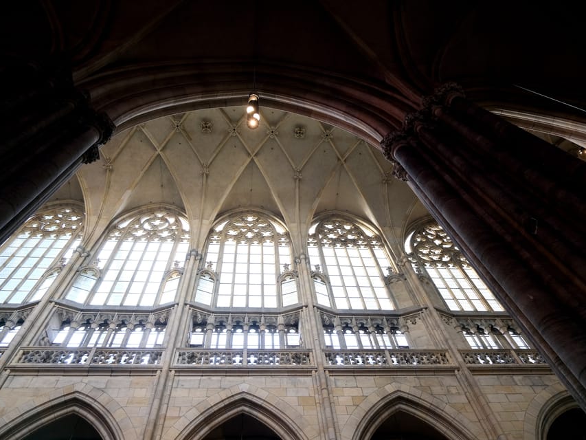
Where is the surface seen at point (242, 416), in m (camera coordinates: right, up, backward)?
(-1.09, -4.26, -8.40)

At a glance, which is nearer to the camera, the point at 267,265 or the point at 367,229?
the point at 267,265

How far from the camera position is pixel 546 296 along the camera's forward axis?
146 inches

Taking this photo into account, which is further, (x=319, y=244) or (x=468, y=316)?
(x=319, y=244)

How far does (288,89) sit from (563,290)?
7.58m

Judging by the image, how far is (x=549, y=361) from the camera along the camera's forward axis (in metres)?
3.89

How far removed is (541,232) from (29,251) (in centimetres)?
1427

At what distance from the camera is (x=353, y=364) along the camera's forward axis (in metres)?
9.24

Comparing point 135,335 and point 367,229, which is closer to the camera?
point 135,335

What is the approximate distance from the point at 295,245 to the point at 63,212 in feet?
29.3

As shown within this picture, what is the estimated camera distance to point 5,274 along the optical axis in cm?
1155

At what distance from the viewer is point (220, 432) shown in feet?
27.7

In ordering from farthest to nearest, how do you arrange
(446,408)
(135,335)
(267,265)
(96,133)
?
1. (267,265)
2. (135,335)
3. (446,408)
4. (96,133)

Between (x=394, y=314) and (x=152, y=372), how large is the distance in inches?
262

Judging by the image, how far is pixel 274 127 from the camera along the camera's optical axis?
15.4 metres

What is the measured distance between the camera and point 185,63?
361 inches

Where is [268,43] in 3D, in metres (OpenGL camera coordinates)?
(-0.60, 4.44, -9.78)

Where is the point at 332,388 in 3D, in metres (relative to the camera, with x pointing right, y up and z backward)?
(0.87, -3.68, -8.46)

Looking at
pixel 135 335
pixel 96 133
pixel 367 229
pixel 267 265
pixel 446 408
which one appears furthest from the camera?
pixel 367 229

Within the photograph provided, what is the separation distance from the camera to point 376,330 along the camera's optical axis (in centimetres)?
1084

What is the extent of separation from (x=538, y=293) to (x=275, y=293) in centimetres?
887

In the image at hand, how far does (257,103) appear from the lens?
7071 mm

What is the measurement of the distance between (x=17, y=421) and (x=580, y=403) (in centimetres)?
892
